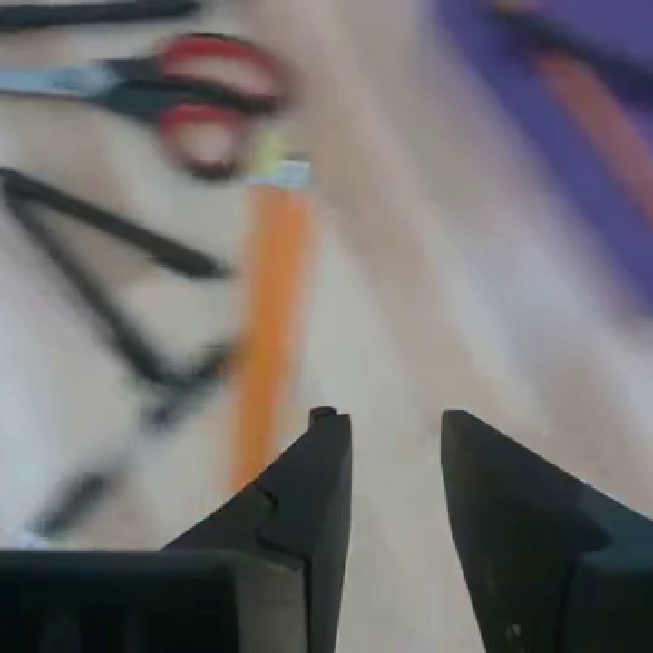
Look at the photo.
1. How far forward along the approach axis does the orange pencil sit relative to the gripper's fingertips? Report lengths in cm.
16.6cm
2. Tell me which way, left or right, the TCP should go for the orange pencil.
left
